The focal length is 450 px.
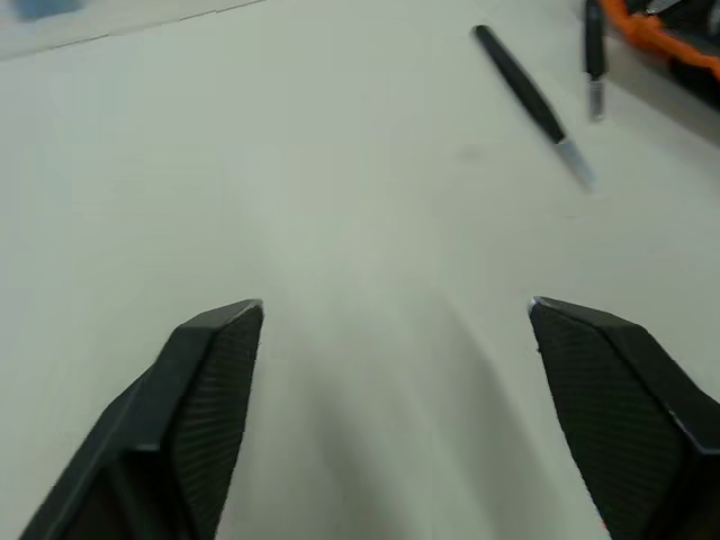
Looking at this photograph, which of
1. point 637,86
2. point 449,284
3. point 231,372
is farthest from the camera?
point 637,86

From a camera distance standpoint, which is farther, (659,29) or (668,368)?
(659,29)

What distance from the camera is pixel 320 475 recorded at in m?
0.108

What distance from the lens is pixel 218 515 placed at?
7.2 centimetres

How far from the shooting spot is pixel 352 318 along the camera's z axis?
0.437 feet

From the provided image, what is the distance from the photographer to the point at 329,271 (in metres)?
0.142

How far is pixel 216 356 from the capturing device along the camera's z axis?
71 mm

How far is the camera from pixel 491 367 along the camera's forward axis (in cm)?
12.4

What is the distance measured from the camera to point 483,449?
0.112 m

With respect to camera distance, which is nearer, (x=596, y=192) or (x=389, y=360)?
(x=389, y=360)

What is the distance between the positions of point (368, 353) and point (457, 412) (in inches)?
1.14

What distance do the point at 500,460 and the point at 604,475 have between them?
0.042 metres

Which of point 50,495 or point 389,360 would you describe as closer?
point 50,495

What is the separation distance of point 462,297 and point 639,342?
0.068 m

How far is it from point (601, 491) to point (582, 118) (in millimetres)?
156

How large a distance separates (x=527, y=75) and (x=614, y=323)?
0.156m

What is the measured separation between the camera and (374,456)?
0.368 ft

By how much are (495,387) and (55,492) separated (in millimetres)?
100

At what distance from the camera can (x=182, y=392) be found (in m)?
0.061

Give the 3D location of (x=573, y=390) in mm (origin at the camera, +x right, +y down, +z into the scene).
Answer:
(40, 23, 81)

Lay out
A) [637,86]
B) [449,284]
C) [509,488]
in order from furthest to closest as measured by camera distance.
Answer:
[637,86] > [449,284] > [509,488]

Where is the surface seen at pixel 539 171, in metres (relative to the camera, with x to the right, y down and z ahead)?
(0.068, -0.036, 0.166)

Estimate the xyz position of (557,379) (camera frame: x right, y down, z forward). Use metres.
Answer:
(0.041, 0.023, 0.091)
